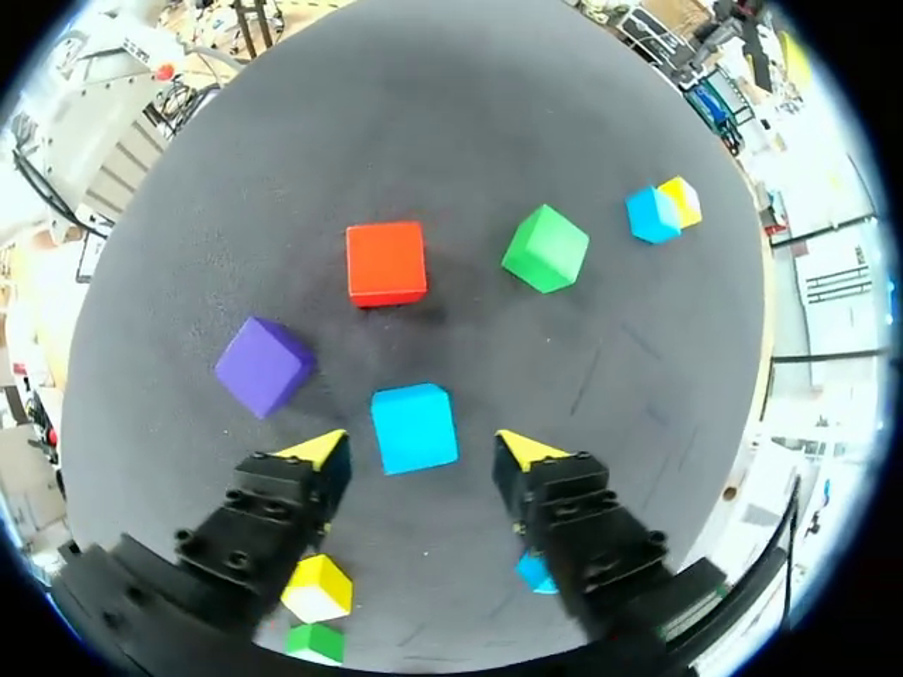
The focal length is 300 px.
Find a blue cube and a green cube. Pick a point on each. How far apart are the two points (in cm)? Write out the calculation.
Blue cube: pixel (412, 415), depth ~ 10.9 cm
Green cube: pixel (546, 250), depth ~ 12.5 cm
Difference across the image ~ 9.0 cm
Depth difference = 12.5 - 10.9 = 1.6 cm
Straight-line distance = sqrt(difference across the image**2 + depth difference**2) = sqrt(9.0**2 + 1.6**2) = 9.1 cm
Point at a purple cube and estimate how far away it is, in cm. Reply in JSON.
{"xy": [264, 366], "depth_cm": 10.0}
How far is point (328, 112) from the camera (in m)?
0.14
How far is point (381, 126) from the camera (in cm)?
14.6
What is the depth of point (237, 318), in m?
0.13
